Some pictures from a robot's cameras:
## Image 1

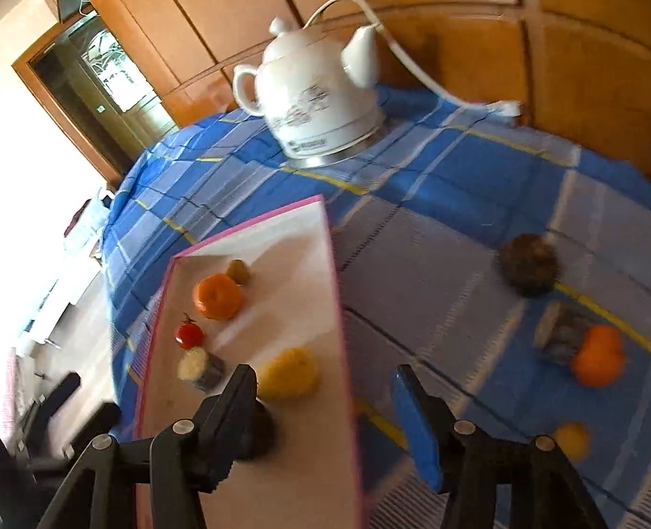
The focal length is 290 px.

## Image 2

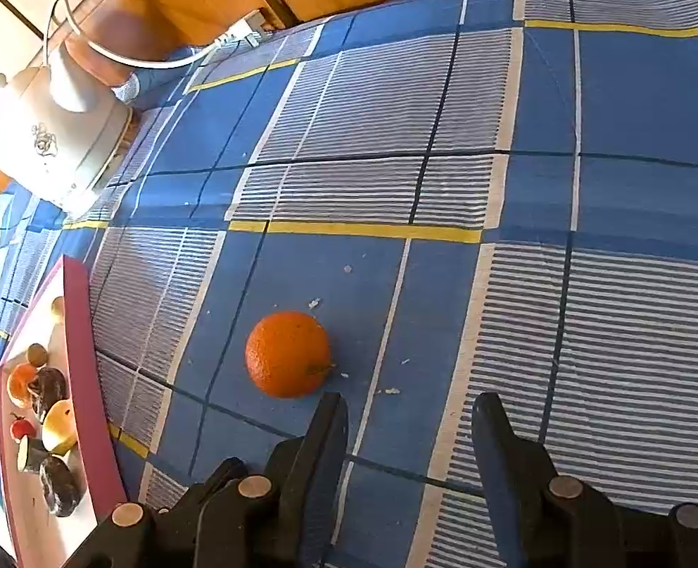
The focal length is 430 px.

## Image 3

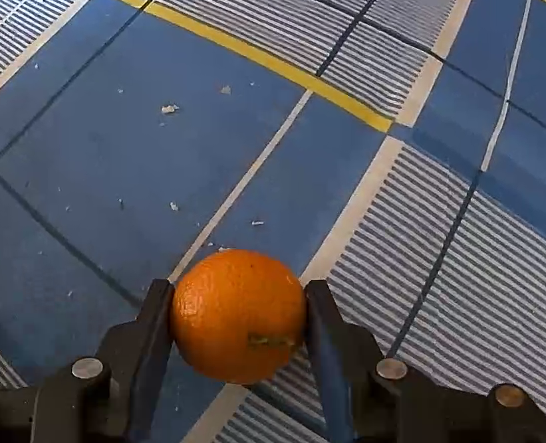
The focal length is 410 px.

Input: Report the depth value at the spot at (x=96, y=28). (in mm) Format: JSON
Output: {"result_mm": 169}
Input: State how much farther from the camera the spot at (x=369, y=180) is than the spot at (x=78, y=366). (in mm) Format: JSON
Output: {"result_mm": 73}
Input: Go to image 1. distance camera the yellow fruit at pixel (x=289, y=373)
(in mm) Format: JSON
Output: {"result_mm": 171}
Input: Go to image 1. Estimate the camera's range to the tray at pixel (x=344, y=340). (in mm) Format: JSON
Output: {"result_mm": 171}
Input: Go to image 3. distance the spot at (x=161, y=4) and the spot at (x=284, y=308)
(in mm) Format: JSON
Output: {"result_mm": 156}
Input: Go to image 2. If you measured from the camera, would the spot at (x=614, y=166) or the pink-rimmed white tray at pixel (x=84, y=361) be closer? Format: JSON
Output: {"result": "spot at (x=614, y=166)"}
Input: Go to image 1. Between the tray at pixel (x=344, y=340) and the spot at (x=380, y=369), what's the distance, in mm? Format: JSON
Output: {"result_mm": 36}
